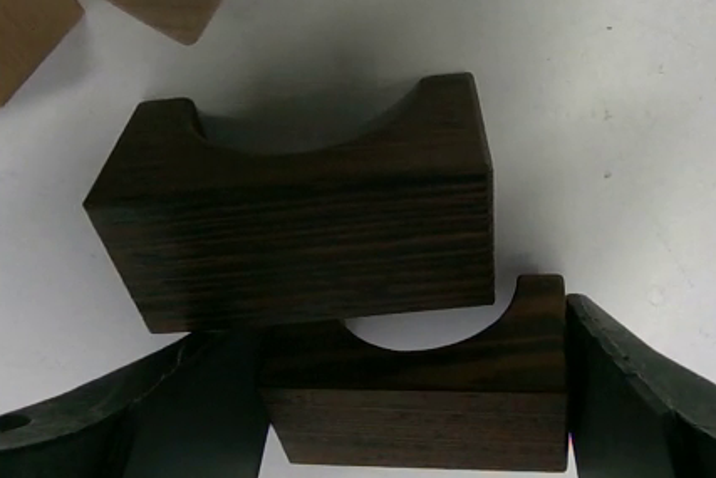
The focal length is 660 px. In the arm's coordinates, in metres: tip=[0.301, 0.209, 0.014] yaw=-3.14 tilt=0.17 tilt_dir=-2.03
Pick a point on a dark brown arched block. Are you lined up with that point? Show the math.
Dark brown arched block: pixel (415, 401)
Where the gripper would land: (420, 303)
Error right in the image ≈ -0.002 m
Error up in the image ≈ 0.007 m (measured parallel to the ground, though from here the point appears below the landing spot)
Image right, in the arm's axes = (cos(yaw), sin(yaw)) = (cos(-3.14), sin(-3.14)) = (-1.000, -0.002)
Image up, in the arm's axes = (-sin(yaw), cos(yaw)) = (0.002, -1.000)
Move = error right × image right + error up × image up = -0.002 × (-1.000, -0.002) + 0.007 × (0.002, -1.000) = (0.002, -0.007) m
Target = tip + move = (0.301, 0.209) + (0.002, -0.007) = (0.303, 0.202) m
Length of the move = √(0.002² + (-0.007)²) = 0.007 m
Lined up (within 0.02 m)? 0.007 < 0.02, so yes
